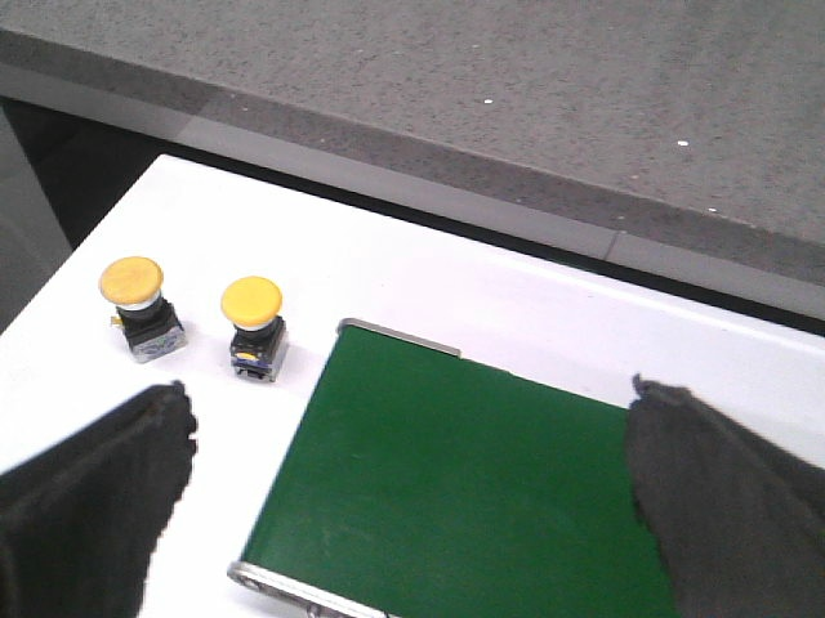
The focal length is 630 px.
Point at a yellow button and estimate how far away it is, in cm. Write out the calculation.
Position in the image: (250, 303)
Edge pixels: (233, 321), (272, 282)
Span in pixels = √((272 − 233)² + (321 − 282)²) = 55 px
True span ≈ 3.5 cm
Distance = focal length × true span / span in pixels = 630 × 3.5 / 55 = 40.1 cm
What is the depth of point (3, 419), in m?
0.410
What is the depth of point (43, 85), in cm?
57.5
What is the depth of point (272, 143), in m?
0.548
